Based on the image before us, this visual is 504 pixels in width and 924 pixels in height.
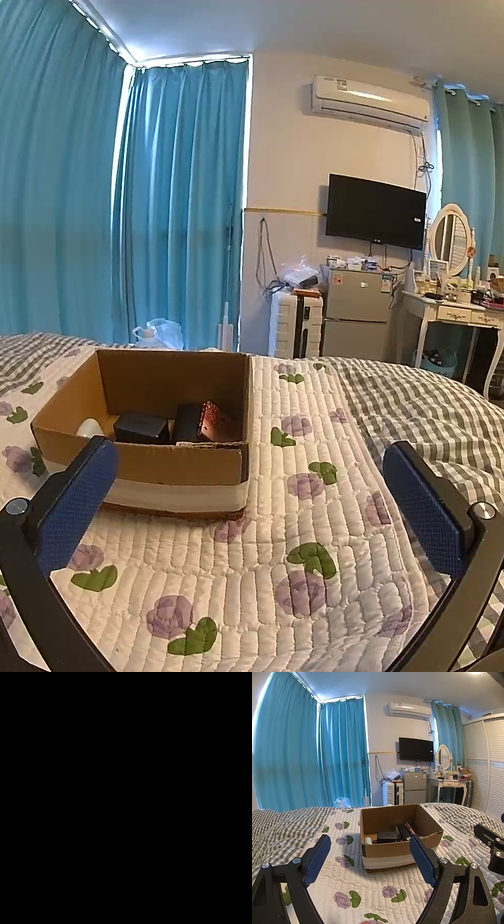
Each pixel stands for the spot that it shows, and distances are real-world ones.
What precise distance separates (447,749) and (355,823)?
2.435 metres

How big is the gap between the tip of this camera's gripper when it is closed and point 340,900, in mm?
189

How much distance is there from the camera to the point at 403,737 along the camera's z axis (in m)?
2.028

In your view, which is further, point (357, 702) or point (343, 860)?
point (357, 702)

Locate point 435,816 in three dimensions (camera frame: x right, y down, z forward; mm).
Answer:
(283, 85, 531)

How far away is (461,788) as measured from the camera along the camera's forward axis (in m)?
1.996

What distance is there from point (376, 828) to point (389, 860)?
0.184 meters

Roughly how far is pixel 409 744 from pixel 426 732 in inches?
21.48

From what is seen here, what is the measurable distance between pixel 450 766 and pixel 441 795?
67.3 centimetres

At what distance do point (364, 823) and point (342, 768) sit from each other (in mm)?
1936

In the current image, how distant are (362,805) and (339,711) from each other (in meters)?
2.011

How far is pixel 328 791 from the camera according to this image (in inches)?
85.66

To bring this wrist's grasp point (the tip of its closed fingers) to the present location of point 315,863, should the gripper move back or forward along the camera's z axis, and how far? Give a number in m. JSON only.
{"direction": "back", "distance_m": 0.057}

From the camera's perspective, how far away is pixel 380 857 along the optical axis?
0.254 m

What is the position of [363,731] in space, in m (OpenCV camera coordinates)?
(-0.249, -1.272, 2.016)

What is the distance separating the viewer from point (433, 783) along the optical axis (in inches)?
78.63

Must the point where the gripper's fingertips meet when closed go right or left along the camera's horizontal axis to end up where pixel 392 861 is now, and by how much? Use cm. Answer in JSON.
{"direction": "right", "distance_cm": 4.9}

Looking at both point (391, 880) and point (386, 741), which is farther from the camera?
point (386, 741)

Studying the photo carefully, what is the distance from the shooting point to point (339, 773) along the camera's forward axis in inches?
85.26

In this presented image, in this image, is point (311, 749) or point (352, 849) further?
point (311, 749)

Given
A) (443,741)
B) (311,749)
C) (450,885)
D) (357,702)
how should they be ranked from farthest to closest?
(443,741)
(357,702)
(311,749)
(450,885)

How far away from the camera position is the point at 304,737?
53.03 inches

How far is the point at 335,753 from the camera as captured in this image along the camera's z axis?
2.054m

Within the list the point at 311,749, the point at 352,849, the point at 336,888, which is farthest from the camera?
the point at 311,749

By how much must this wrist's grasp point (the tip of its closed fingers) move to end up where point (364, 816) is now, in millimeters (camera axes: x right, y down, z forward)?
(-37, 24, 286)

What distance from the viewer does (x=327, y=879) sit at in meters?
0.206

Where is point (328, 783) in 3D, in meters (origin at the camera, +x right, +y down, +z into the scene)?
(-0.947, -0.298, 2.146)
